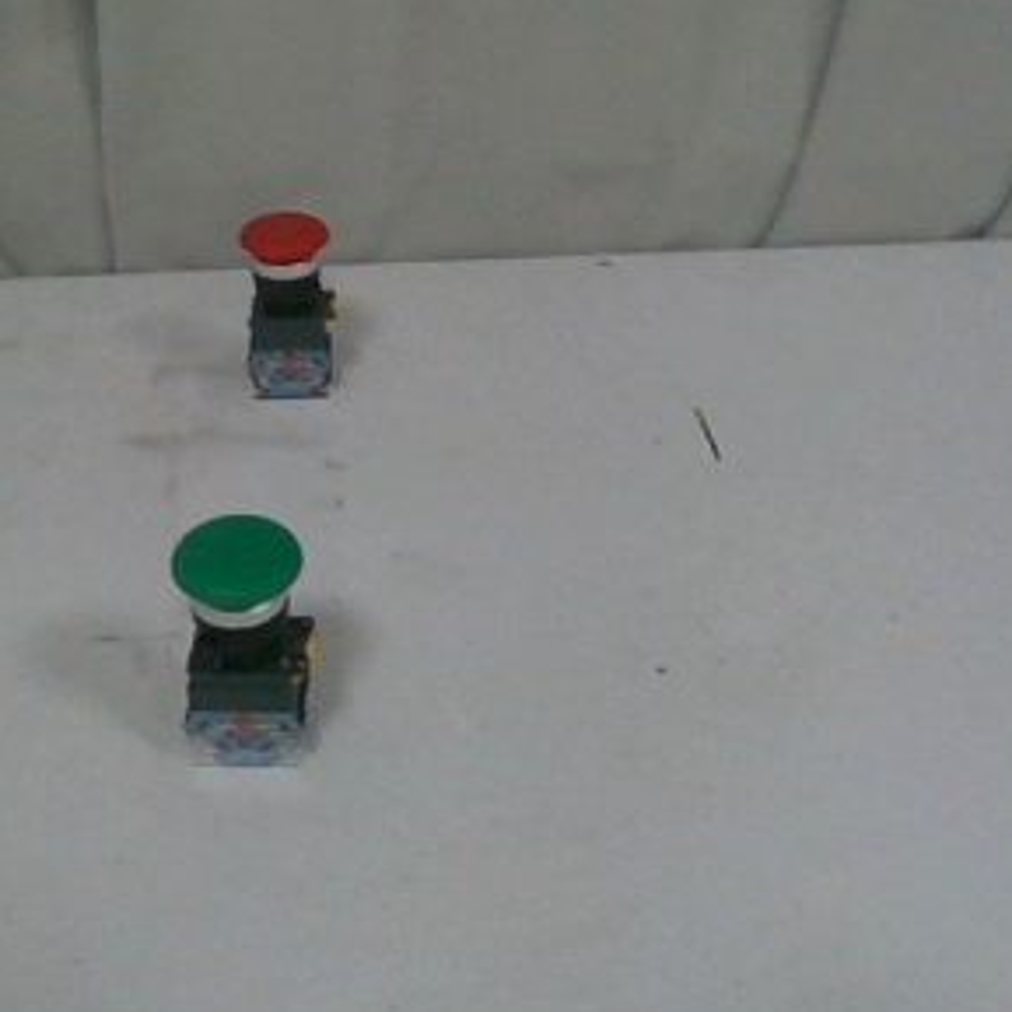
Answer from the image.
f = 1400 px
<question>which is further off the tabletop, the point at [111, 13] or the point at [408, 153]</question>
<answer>the point at [111, 13]</answer>
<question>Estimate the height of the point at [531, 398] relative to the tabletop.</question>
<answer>0 centimeters</answer>
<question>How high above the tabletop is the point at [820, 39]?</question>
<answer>12 centimeters</answer>
